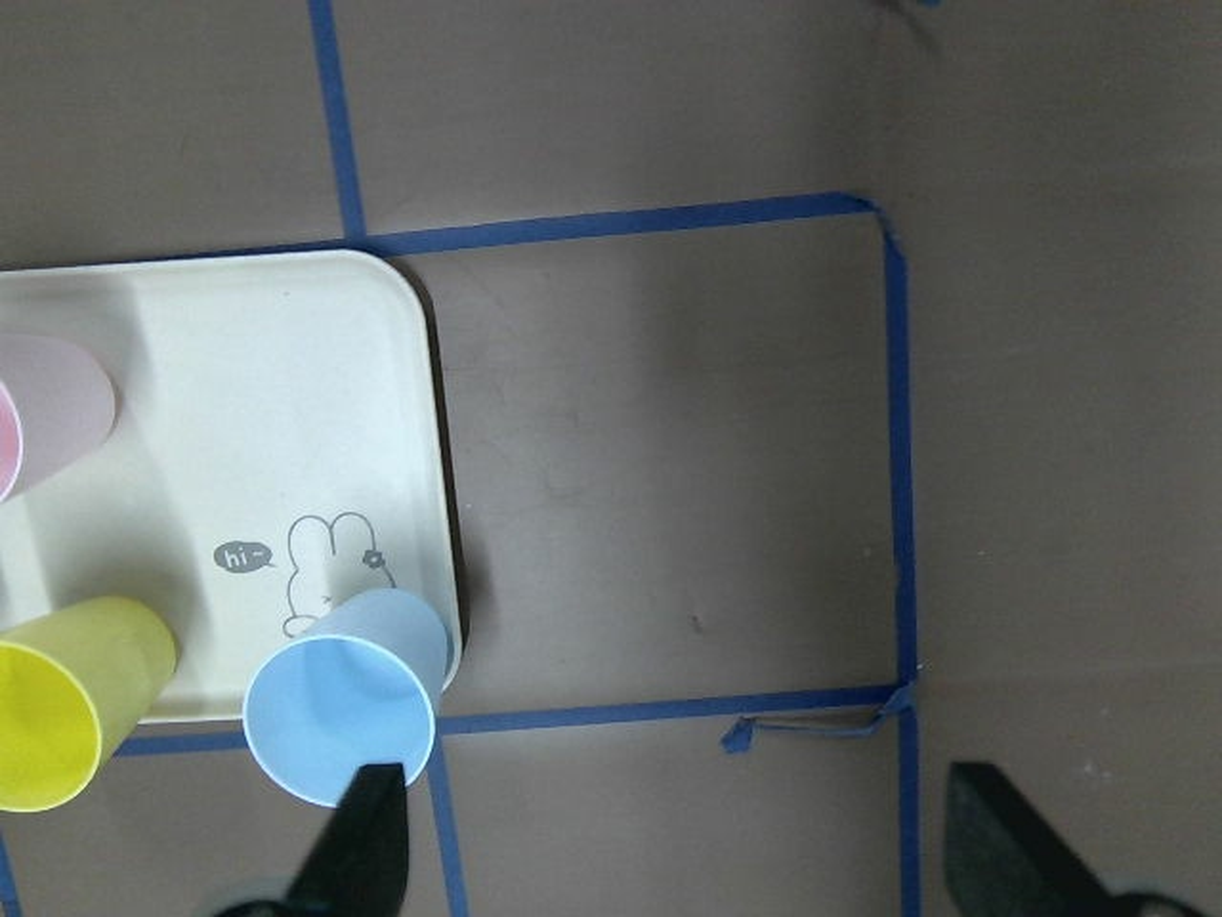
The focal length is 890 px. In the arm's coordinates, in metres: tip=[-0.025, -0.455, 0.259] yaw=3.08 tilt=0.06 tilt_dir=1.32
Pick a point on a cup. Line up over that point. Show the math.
Cup: pixel (86, 667)
Where the gripper would land: (651, 489)
Gap right in the image ≈ -0.234 m
Gap up in the image ≈ -0.056 m
Image right, in the arm's axes = (cos(yaw), sin(yaw)) = (cos(3.08), sin(3.08)) = (-0.998, 0.062)
Image up, in the arm's axes = (-sin(yaw), cos(yaw)) = (-0.062, -0.998)
Move = gap right * image right + gap up * image up = -0.234 * (-0.998, 0.062) + (-0.056) * (-0.062, -0.998) = (0.237, 0.041) m
New position = tip + move = (-0.025, -0.455) + (0.237, 0.041) = (0.212, -0.414) m
Length of the move = sqrt(0.237^2 + 0.041^2) = 0.241 m
Lined up before the move (within 0.02 m)? 0.241 >= 0.02, so no
